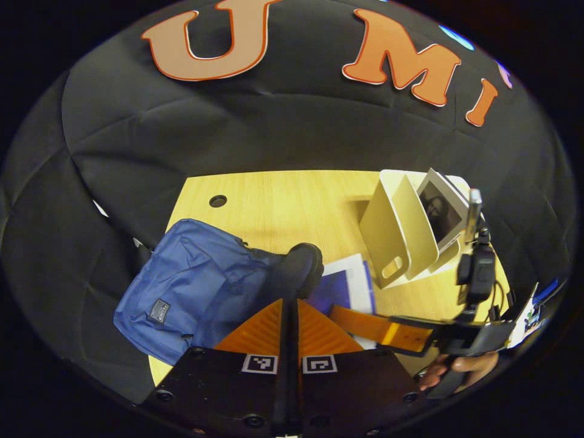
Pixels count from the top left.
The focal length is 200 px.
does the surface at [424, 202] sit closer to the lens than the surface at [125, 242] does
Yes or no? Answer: yes
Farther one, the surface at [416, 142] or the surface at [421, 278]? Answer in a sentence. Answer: Of the two, the surface at [416, 142] and the surface at [421, 278], the farther is the surface at [416, 142].
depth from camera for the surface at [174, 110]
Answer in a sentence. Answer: Looking through the camera, the surface at [174, 110] is about 36.2 cm away.
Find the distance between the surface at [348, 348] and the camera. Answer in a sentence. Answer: Judging by eye, the surface at [348, 348] is 7.5 cm from the camera.
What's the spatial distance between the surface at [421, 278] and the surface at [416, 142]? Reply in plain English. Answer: Straight-line distance, the surface at [421, 278] to the surface at [416, 142]: 52.2 cm.
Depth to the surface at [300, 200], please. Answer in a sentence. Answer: The surface at [300, 200] sits 58.1 cm from the camera.
